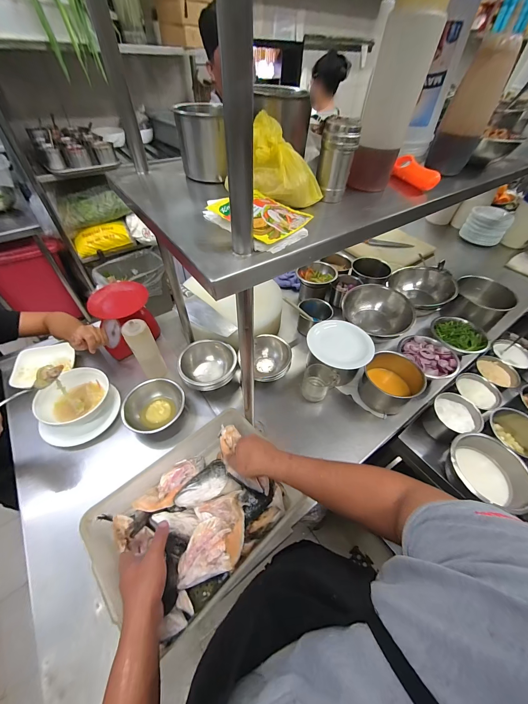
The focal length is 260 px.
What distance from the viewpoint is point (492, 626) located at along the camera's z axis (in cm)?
14.8

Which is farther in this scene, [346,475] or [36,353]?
[36,353]

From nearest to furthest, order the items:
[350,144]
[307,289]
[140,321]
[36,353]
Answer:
[350,144] < [140,321] < [36,353] < [307,289]

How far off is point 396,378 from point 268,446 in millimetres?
475

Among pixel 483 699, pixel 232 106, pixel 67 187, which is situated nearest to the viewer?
pixel 483 699

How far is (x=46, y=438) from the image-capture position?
63.4 centimetres

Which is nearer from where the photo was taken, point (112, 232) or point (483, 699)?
point (483, 699)

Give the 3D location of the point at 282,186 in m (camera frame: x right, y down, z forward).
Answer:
(0.026, -0.225, 0.354)

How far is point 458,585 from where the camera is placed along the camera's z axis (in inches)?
6.92

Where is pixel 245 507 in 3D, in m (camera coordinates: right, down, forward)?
(-0.035, 0.301, 0.504)

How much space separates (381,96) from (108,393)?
32.52 inches

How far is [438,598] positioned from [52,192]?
2.187m

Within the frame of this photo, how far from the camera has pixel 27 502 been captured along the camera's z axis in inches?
22.75

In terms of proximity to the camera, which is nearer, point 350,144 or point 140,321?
point 350,144

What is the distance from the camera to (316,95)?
5.318ft

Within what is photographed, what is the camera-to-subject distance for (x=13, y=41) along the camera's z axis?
1.050 meters

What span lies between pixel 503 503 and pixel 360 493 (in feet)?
1.661

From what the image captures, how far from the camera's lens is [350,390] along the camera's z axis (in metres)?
0.775

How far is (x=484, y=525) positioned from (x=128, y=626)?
0.437 meters

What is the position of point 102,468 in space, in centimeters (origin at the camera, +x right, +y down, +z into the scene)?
(-40.1, 28.9, 64.5)

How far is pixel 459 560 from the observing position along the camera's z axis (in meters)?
0.188

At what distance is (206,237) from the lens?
1.672 ft

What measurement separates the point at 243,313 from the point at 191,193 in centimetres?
26.2
